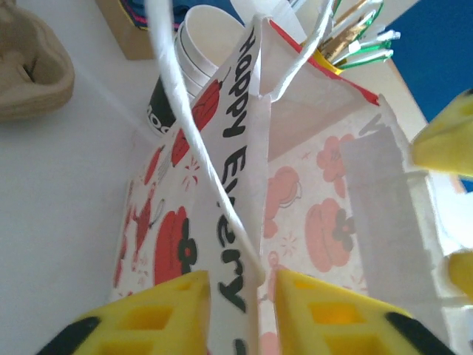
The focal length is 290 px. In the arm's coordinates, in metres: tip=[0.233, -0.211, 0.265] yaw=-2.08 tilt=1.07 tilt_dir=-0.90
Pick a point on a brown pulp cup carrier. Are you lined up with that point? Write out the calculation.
Brown pulp cup carrier: at (37, 69)
Going straight down, the gripper lands at: (241, 285)
Offset right in the image ≈ -0.112 m
Offset up in the image ≈ 0.225 m
Image right, in the arm's axes = (cos(yaw), sin(yaw)) = (cos(-2.08), sin(-2.08)) = (-0.487, -0.873)
Image up, in the arm's axes = (-sin(yaw), cos(yaw)) = (0.873, -0.487)
Move = offset right × image right + offset up × image up = -0.112 × (-0.487, -0.873) + 0.225 × (0.873, -0.487) = (0.251, -0.012) m
New position = tip + move = (0.233, -0.211) + (0.251, -0.012) = (0.484, -0.223) m
Distance to move = √(0.251² + (-0.012)²) = 0.251 m
Lined up (within 0.02 m)? 0.251 ≥ 0.02, so no
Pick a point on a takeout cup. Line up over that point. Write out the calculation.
Takeout cup: at (209, 33)
Going straight down, the gripper lands at: (241, 285)
Offset right in the image ≈ 0.022 m (as if seen from straight overhead; perspective puts the point's pixel left of the landing spot)
Offset up in the image ≈ 0.245 m
Image right, in the arm's axes = (cos(yaw), sin(yaw)) = (cos(-2.08), sin(-2.08)) = (-0.487, -0.873)
Image up, in the arm's axes = (-sin(yaw), cos(yaw)) = (0.873, -0.487)
Move = offset right × image right + offset up × image up = 0.022 × (-0.487, -0.873) + 0.245 × (0.873, -0.487) = (0.203, -0.139) m
New position = tip + move = (0.233, -0.211) + (0.203, -0.139) = (0.436, -0.350) m
Distance to move = √(0.203² + (-0.139)²) = 0.246 m
Lined up before moving (within 0.02 m)? 0.246 ≥ 0.02, so no
